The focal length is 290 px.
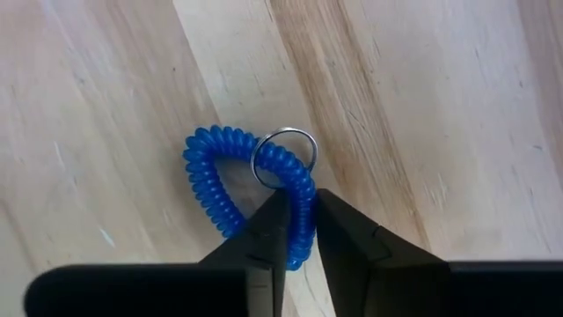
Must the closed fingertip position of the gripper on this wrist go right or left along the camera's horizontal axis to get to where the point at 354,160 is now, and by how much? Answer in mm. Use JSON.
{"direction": "right", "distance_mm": 19}

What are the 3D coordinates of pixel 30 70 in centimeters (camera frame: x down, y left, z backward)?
(-3.1, 9.3, -10.6)

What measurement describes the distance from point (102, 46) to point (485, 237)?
16.7 centimetres

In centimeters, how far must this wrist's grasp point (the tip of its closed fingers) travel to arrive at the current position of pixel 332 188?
1.2

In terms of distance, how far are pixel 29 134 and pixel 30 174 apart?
0.016m

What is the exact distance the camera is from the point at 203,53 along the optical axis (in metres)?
0.105

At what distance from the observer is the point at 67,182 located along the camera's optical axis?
0.113 m

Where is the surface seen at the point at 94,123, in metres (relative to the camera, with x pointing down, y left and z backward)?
(-0.012, 0.071, -0.109)

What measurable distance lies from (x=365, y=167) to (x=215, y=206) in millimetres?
59

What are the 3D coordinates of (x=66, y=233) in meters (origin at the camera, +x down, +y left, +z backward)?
(0.032, 0.087, -0.117)

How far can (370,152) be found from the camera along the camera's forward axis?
0.111 meters

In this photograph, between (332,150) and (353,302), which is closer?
(353,302)

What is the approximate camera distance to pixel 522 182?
112mm

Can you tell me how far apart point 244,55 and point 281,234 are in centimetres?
6.6

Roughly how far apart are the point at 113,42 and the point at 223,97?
0.045m

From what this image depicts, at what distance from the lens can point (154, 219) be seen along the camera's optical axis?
4.56 inches

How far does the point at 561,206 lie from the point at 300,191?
107mm

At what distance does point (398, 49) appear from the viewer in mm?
105

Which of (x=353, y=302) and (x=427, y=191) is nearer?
(x=353, y=302)

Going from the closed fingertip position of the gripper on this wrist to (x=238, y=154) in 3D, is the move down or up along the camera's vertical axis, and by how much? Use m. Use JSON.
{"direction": "up", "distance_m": 0.019}

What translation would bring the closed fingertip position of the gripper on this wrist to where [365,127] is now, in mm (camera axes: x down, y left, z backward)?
(-29, -22, 0)

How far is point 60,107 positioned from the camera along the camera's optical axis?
0.356 ft

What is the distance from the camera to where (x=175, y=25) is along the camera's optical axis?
0.103 m

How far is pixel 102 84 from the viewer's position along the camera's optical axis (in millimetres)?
107
